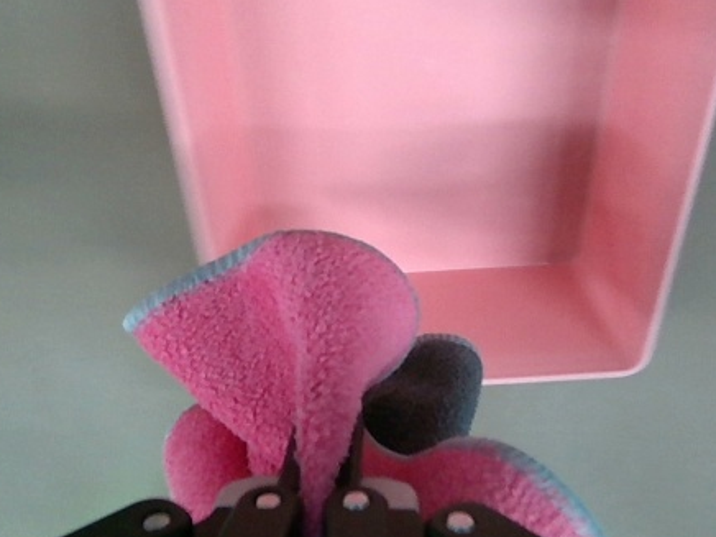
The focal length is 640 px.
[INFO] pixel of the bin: (698,155)
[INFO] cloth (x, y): (296,352)
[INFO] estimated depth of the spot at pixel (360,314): 6.3 in
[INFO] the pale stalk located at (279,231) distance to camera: Not in the image
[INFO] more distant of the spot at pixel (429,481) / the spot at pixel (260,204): The spot at pixel (260,204)
